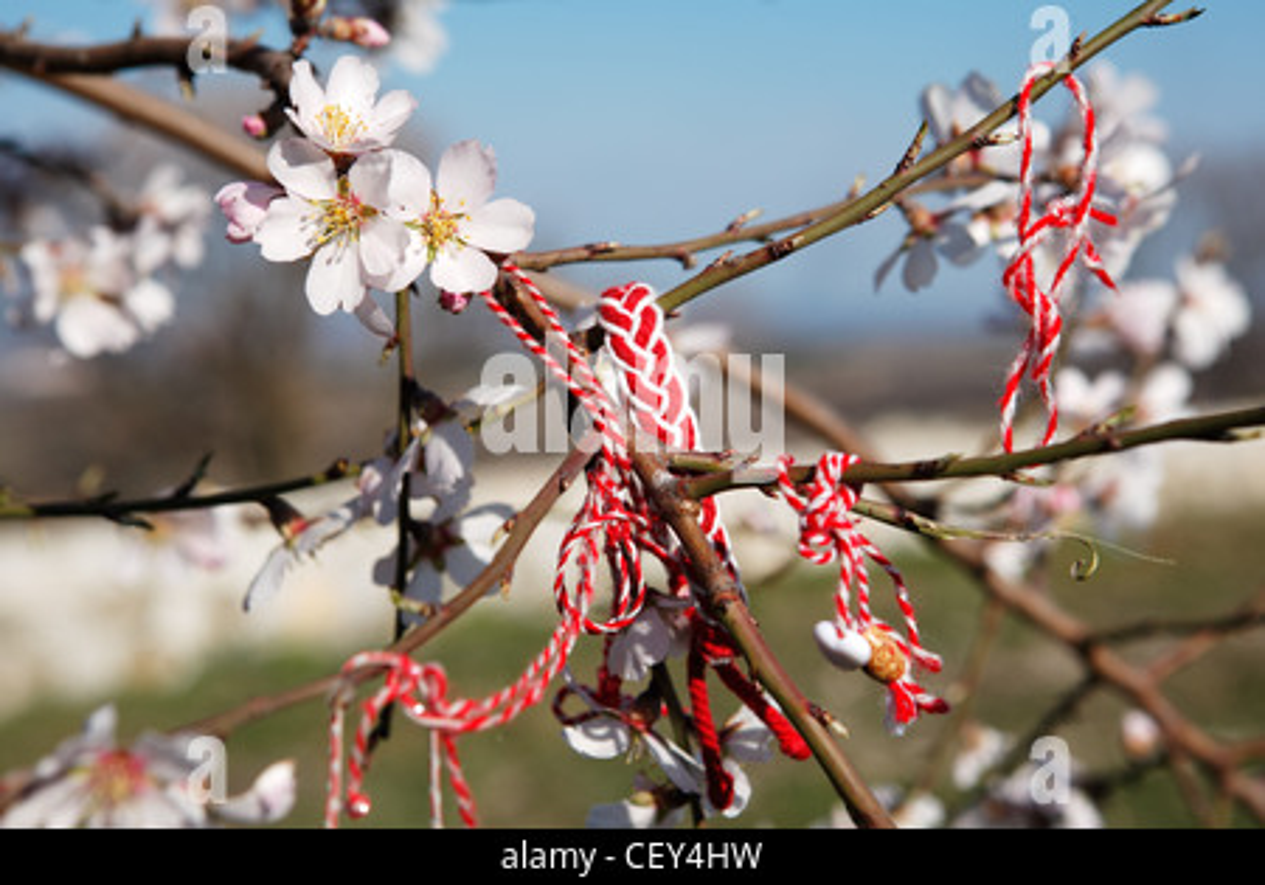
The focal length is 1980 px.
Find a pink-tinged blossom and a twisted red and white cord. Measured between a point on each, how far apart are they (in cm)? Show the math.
Pink-tinged blossom: at (335, 223), depth ≈ 41.8 cm
Twisted red and white cord: at (1030, 254), depth ≈ 41.9 cm
Gap across the image ≈ 14.7 cm
Depth gap = 41.9 - 41.8 = 0.1 cm
Total distance = √(gap across the image² + depth gap²) = √(14.7² + 0.1²) = 14.7 cm
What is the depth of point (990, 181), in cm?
51.1
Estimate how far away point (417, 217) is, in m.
0.418
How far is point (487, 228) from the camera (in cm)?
41.8
